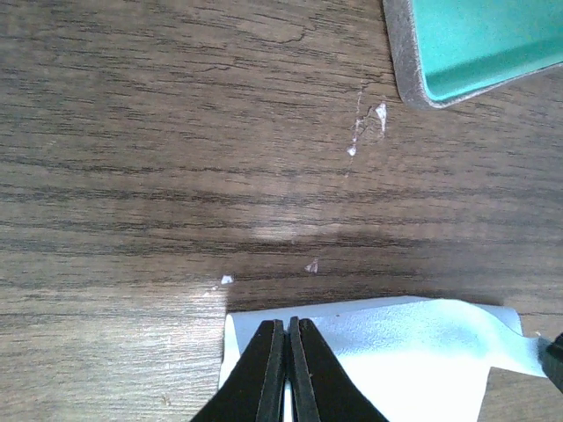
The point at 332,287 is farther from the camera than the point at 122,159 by 3 cm.
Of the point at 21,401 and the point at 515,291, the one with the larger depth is the point at 515,291.
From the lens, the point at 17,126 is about 10 cm away.
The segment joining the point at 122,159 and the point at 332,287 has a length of 9 cm.
